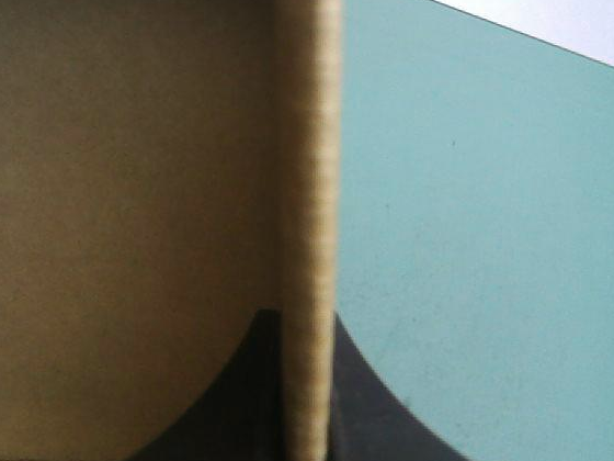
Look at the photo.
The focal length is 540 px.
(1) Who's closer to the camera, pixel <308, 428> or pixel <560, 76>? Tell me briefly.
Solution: Closer: pixel <308, 428>
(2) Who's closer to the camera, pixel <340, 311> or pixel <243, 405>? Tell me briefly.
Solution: Closer: pixel <243, 405>
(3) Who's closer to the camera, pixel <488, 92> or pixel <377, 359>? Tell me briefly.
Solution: Closer: pixel <377, 359>
